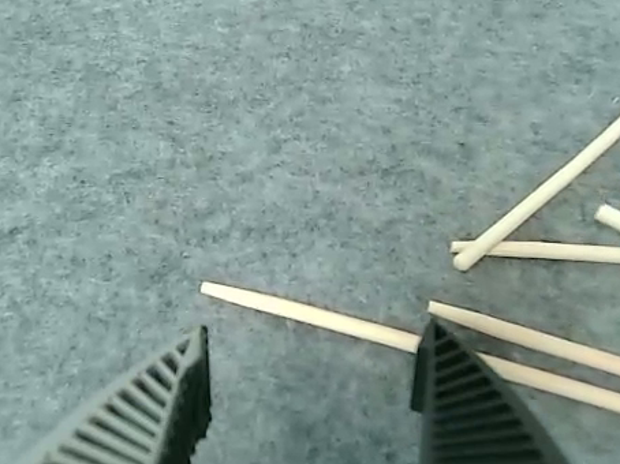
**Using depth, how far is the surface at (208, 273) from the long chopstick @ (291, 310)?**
0.031m.

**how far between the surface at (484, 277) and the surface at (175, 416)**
0.138m.

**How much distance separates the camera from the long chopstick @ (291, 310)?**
0.197m.

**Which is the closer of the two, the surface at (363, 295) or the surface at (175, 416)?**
The surface at (175, 416).

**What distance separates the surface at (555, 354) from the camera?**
0.198m.

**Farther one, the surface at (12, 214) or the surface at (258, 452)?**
The surface at (12, 214).

